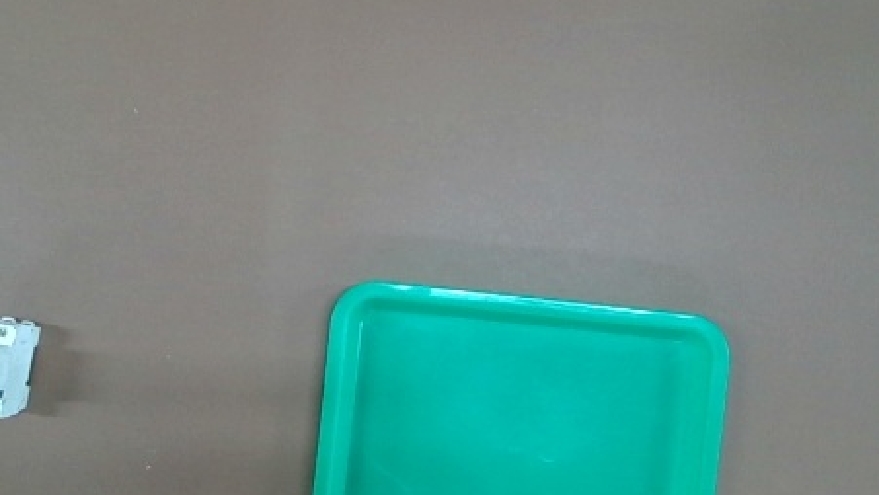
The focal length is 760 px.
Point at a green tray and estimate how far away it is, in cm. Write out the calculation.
Position in the image: (511, 439)
Edge pixels: (320, 434), (716, 475)
Size in the image = sqrt((716 - 320)**2 + (475 - 434)**2) = 398 px
Actual size ~ 33.2 cm
Depth = focal length * actual size / size in the image = 760 * 33.2 / 398 = 63.4 cm
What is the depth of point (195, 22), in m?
0.649
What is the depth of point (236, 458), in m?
0.653
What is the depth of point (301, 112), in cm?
64.9
